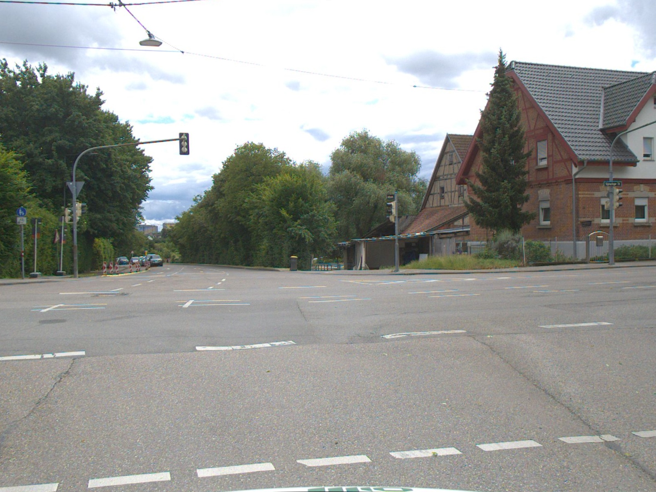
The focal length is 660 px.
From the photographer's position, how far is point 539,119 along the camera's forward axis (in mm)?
35223

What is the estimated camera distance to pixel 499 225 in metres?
33.8

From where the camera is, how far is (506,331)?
10.8m

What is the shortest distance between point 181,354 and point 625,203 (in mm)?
30294

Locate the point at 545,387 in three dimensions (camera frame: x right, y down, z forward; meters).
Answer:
(2.22, 1.38, 6.81)

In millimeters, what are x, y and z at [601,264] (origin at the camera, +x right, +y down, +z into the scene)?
(11655, 751, 28286)

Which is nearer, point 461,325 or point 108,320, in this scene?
point 461,325

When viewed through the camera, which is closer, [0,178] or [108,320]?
[108,320]

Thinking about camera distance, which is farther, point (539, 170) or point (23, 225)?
point (539, 170)

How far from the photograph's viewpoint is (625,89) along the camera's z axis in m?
35.5

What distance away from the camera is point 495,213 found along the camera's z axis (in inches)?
1306

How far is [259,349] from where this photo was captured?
30.8ft

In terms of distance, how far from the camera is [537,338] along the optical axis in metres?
10.0

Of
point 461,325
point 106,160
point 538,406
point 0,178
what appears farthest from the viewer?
point 106,160

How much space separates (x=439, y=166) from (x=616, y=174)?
91.5 ft

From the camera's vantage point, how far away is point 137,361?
8.29 meters

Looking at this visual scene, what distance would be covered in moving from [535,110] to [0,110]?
3507cm

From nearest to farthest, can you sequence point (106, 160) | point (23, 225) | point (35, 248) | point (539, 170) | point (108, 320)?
point (108, 320), point (23, 225), point (539, 170), point (35, 248), point (106, 160)

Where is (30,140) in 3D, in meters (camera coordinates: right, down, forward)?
(-20.80, -7.08, 46.18)

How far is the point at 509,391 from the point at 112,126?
188ft

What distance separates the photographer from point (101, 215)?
4979 cm

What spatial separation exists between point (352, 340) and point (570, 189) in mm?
26416

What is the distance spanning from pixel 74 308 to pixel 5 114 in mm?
36571
